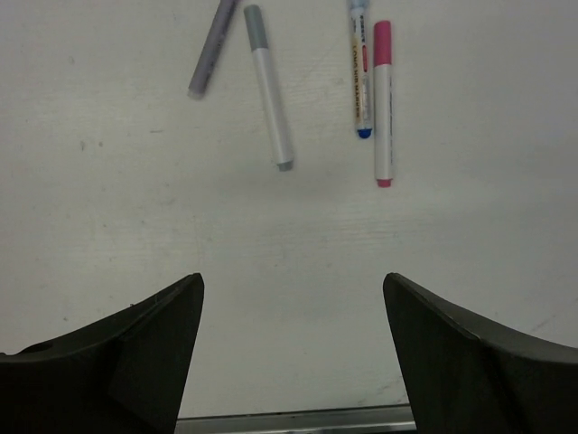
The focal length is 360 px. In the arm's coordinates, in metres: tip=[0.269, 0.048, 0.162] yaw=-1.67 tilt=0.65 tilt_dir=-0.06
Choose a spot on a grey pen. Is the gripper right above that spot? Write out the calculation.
Grey pen: pixel (200, 83)
Going straight down, the gripper lands at: (299, 203)
Offset right in the picture ≈ -0.077 m
Offset up in the picture ≈ 0.095 m
Picture right, in the arm's axes = (cos(yaw), sin(yaw)) = (cos(-1.67), sin(-1.67)) = (-0.099, -0.995)
Picture up, in the arm's axes = (-sin(yaw), cos(yaw)) = (0.995, -0.099)
Move = offset right × picture right + offset up × picture up = -0.077 × (-0.099, -0.995) + 0.095 × (0.995, -0.099) = (0.102, 0.067) m
New position = tip + move = (0.269, 0.048) + (0.102, 0.067) = (0.371, 0.115) m
Distance to move = √(0.102² + 0.067²) = 0.122 m
Lined up (within 0.02 m)? 0.122 ≥ 0.02, so no
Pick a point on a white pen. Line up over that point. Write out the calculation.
White pen: pixel (256, 27)
Going straight down, the gripper lands at: (299, 203)
Offset right in the picture ≈ -0.032 m
Offset up in the picture ≈ 0.134 m
Picture right, in the arm's axes = (cos(yaw), sin(yaw)) = (cos(-1.67), sin(-1.67)) = (-0.099, -0.995)
Picture up, in the arm's axes = (-sin(yaw), cos(yaw)) = (0.995, -0.099)
Move = offset right × picture right + offset up × picture up = -0.032 × (-0.099, -0.995) + 0.134 × (0.995, -0.099) = (0.136, 0.019) m
New position = tip + move = (0.269, 0.048) + (0.136, 0.019) = (0.405, 0.067) m
Distance to move = √(0.136² + 0.019²) = 0.137 m
Already lined up (within 0.02 m)? 0.137 ≥ 0.02, so no
